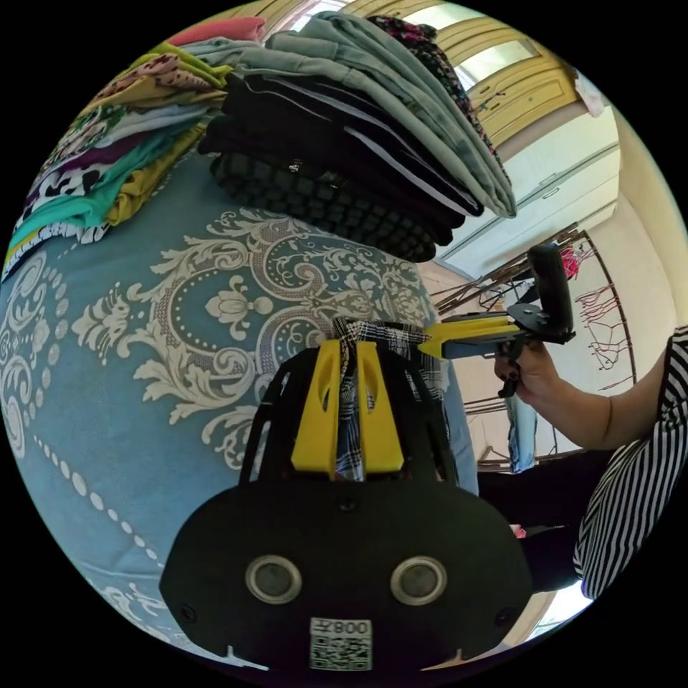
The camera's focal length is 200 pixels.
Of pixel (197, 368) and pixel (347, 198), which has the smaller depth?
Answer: pixel (197, 368)
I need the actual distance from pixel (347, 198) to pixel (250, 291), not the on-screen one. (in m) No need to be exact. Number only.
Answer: 0.14
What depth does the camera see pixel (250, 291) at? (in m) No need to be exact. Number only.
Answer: 0.15
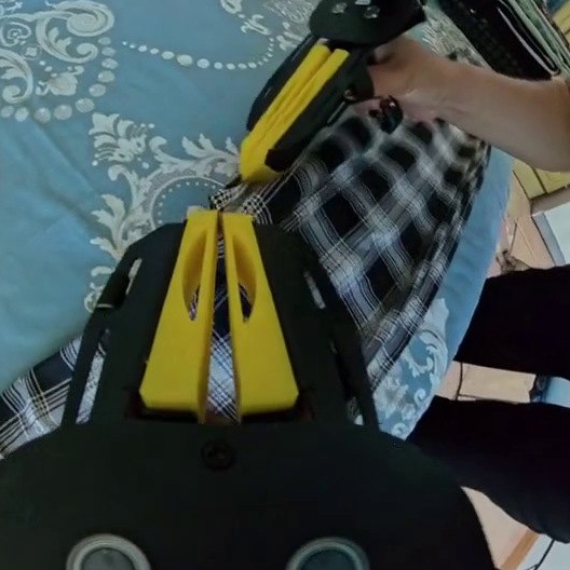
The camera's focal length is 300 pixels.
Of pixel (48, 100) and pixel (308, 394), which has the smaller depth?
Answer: pixel (308, 394)
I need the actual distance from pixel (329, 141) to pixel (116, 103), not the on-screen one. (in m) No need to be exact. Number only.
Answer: 0.22
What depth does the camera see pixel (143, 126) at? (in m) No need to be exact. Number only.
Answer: 0.23
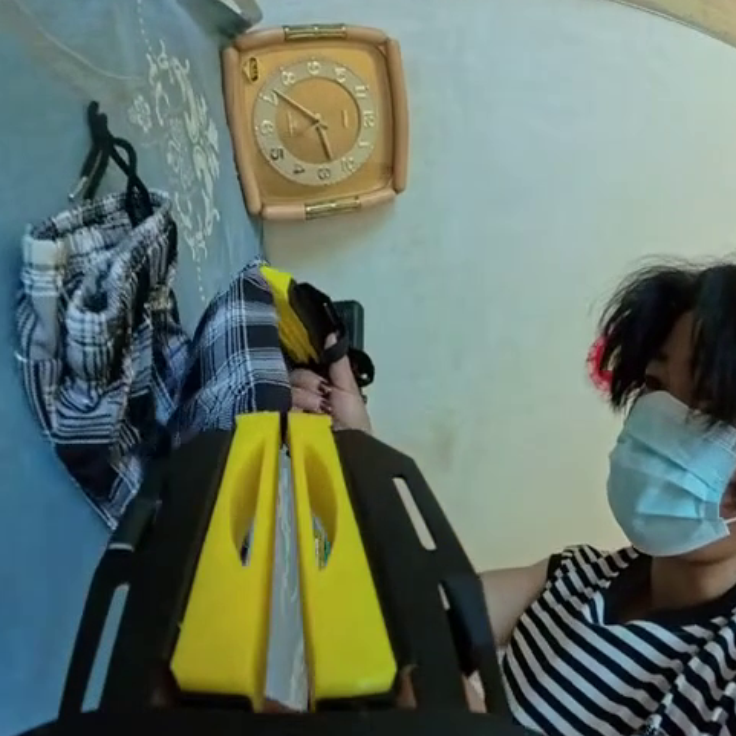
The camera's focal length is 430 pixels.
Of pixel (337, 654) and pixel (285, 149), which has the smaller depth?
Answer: pixel (337, 654)
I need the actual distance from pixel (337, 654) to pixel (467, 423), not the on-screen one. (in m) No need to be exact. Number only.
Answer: 1.25
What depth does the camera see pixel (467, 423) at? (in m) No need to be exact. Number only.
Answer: 1.26
